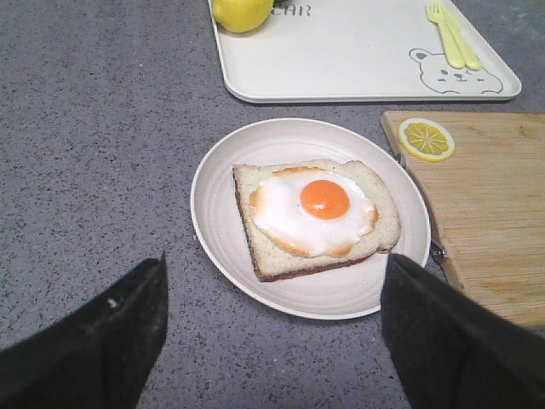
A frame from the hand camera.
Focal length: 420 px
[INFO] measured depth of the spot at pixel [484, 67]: 566 millimeters
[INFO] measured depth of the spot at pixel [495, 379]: 69 millimeters
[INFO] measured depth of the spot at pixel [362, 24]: 594 millimeters
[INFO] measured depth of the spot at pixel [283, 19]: 568 millimeters
